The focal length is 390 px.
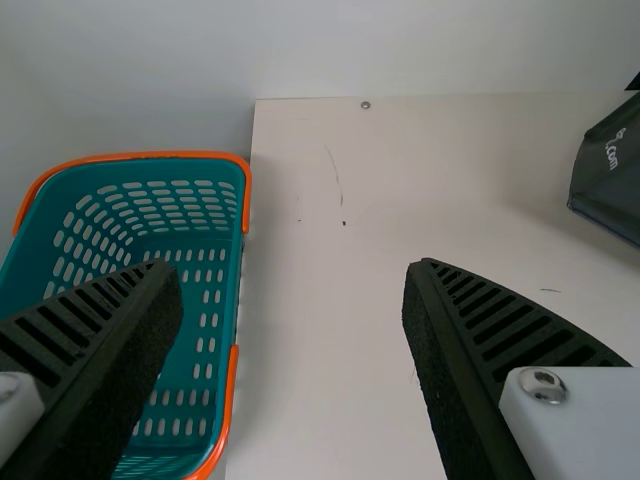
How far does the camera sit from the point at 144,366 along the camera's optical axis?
3.65 inches

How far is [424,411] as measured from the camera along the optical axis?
395 mm

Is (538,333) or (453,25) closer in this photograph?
(538,333)

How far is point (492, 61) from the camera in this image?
548 millimetres

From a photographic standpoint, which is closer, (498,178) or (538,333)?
(538,333)

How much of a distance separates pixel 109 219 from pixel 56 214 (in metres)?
0.09

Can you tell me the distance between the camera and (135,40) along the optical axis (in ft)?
1.69

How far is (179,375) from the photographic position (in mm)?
526

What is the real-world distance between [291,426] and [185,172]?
1.123 ft

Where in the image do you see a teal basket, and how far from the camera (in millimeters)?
(150, 154), 511 millimeters

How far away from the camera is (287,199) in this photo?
51.8 centimetres

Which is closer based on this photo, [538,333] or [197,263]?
[538,333]

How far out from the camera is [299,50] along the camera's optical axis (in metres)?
0.53

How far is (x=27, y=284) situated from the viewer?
42.8 cm

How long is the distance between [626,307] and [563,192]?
0.519 ft

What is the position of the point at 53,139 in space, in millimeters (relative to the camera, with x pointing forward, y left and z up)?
(614, 424, 150)

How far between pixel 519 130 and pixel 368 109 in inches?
8.69

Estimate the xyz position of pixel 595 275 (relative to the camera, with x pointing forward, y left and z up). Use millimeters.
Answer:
(456, -325, -49)
